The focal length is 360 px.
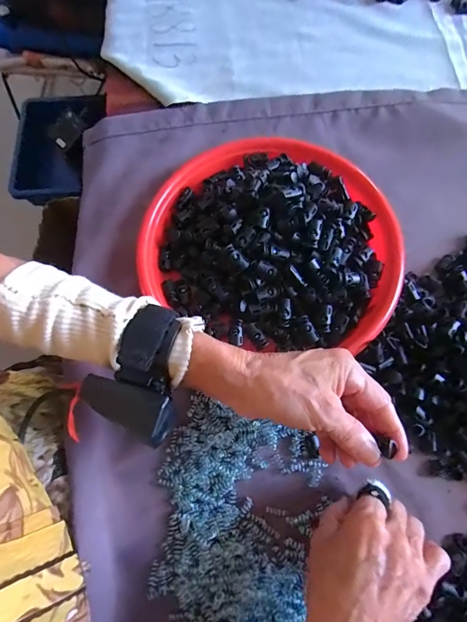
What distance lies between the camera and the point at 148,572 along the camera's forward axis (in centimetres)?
30.4

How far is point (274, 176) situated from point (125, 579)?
39.0cm

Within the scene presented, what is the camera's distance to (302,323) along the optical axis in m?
0.347

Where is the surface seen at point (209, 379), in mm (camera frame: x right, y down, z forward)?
(-17, 47, 252)

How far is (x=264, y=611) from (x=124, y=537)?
12.6 centimetres

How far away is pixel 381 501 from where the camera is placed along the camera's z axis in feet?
0.877

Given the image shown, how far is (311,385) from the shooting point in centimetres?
23.5

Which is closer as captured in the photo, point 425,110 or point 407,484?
point 407,484

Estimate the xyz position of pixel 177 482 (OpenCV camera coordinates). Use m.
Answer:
(-0.049, 0.151, 0.320)

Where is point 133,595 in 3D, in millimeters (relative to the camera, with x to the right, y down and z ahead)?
(-82, 234, 299)

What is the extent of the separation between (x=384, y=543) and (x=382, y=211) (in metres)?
0.289

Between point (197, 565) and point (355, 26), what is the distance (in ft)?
2.100

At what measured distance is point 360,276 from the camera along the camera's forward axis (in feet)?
1.161

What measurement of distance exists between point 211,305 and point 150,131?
0.784 ft

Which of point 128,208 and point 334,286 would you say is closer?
point 334,286

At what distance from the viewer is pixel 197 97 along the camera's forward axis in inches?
17.46

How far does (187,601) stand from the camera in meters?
0.293

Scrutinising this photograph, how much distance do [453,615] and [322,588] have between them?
13.3 cm

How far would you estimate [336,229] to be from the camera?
1.159 ft

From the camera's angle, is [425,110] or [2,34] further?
[2,34]

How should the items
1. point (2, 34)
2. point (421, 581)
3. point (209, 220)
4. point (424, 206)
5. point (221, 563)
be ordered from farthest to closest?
1. point (2, 34)
2. point (424, 206)
3. point (209, 220)
4. point (221, 563)
5. point (421, 581)

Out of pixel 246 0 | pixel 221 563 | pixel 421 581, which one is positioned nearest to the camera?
pixel 421 581

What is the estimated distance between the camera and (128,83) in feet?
1.533
